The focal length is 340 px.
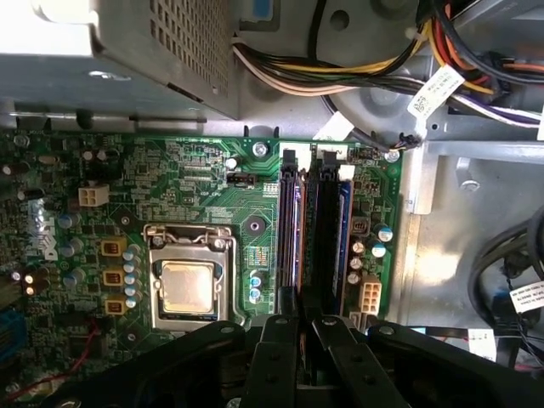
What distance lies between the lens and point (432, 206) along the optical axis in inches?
8.10

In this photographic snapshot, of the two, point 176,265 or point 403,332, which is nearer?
point 403,332

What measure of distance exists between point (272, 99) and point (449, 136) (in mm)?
101

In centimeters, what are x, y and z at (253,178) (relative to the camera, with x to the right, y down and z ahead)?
(-1.0, -1.5, 18.0)

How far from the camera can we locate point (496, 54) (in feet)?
0.54

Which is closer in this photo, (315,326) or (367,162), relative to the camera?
(315,326)

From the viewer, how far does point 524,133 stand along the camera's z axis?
183 mm

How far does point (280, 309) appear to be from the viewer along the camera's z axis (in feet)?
0.47

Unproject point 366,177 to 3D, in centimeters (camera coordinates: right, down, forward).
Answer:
(5.2, -1.7, 18.7)

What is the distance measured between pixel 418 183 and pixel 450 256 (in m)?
0.06

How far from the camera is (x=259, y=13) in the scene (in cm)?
17.8

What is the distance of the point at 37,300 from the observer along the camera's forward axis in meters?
0.20

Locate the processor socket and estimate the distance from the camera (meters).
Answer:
(189, 285), 0.196 meters

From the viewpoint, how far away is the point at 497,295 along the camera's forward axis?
21.4 cm

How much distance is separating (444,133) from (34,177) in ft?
0.77

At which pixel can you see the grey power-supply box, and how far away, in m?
(162, 51), 0.064 m

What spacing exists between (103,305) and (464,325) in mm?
234

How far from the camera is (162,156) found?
0.19 m
